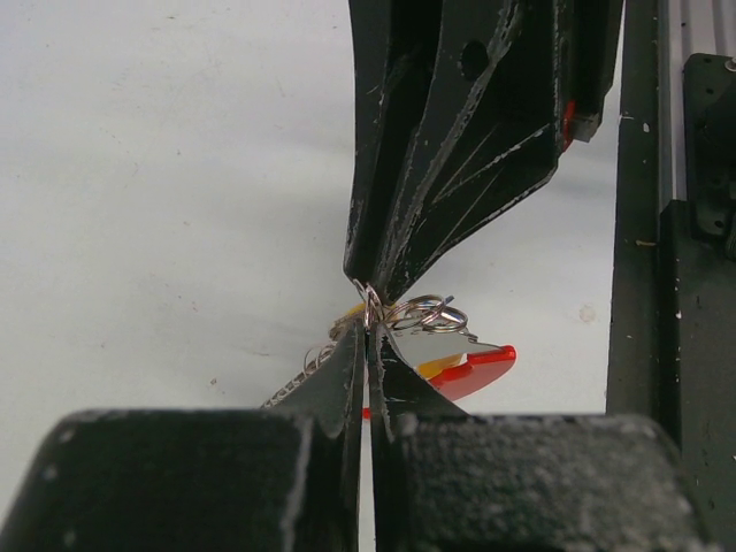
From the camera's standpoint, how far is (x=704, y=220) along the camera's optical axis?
327 mm

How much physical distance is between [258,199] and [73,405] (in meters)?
0.195

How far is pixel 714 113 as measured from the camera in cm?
35.6

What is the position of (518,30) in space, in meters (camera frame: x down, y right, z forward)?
(-0.067, 0.040, 0.120)

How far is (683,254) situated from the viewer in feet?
1.060

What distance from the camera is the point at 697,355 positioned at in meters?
0.291

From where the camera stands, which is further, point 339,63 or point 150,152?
point 339,63

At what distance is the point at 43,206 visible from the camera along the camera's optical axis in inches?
14.65

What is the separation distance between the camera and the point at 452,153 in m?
0.142

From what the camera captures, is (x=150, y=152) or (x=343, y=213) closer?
(x=343, y=213)

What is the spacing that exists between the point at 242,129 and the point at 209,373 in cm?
22.2

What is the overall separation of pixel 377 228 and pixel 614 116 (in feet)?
1.116

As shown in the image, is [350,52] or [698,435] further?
[350,52]

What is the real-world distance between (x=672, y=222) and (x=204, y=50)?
45.7 centimetres

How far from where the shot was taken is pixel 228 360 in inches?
11.99

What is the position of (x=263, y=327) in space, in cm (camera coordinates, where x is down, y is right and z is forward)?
(3.3, -7.6, 31.4)

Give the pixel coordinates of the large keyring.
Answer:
(477, 368)

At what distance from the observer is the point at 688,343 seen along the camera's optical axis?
0.967 ft
